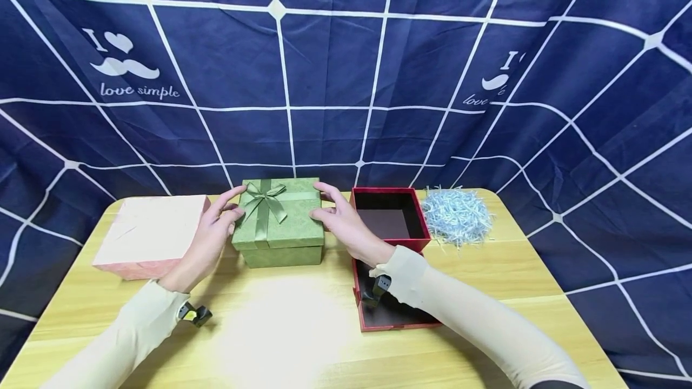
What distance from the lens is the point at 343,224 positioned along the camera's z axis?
1.296 ft

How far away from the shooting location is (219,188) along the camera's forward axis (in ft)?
2.023

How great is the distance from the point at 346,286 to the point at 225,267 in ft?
0.829

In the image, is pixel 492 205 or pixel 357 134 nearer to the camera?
pixel 357 134

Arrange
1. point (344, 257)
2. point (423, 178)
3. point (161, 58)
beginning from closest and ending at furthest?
1. point (161, 58)
2. point (344, 257)
3. point (423, 178)

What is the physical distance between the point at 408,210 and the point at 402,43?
0.387m

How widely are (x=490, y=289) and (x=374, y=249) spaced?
1.084 feet

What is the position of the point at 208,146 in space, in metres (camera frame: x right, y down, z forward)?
(-0.264, -0.107, 0.513)

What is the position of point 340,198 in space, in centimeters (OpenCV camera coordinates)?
(0.4, 0.8, 44.6)

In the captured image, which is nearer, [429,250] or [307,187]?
[307,187]

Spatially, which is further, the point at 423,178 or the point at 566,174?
the point at 423,178

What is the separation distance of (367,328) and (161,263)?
37.9cm

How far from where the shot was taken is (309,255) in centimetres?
48.9

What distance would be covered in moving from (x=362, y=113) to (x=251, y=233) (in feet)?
1.060

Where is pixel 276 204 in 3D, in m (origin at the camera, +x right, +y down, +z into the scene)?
(-0.111, 0.022, 0.453)

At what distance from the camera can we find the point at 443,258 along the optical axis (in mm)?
574

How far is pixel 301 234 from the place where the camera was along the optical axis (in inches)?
16.69

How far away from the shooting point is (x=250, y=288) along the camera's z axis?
1.635 ft

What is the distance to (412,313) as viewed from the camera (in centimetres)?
48.0

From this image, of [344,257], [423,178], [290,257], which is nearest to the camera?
[290,257]

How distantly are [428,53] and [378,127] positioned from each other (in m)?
0.162

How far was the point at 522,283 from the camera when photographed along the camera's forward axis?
545mm

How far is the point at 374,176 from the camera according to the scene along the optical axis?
2.148ft
